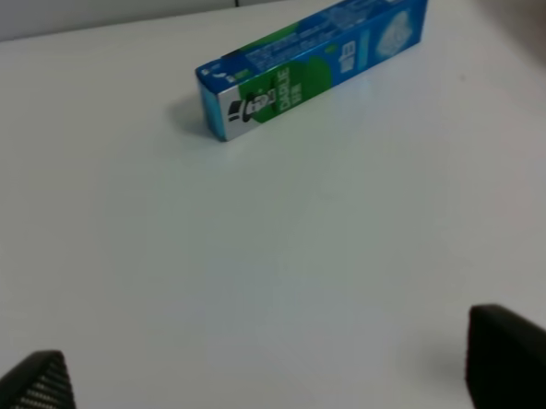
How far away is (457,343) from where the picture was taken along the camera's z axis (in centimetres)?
35.1

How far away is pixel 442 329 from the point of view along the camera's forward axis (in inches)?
14.08

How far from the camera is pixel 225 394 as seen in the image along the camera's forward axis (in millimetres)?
337

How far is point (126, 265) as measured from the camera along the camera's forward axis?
40.2 centimetres

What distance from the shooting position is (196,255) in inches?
15.88

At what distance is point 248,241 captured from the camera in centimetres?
40.8

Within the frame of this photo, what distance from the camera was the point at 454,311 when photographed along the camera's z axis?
1.197 feet

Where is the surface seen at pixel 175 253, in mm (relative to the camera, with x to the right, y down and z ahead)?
(-71, 36, 406)

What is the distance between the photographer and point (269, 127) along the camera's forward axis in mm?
486

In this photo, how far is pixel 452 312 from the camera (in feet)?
1.195
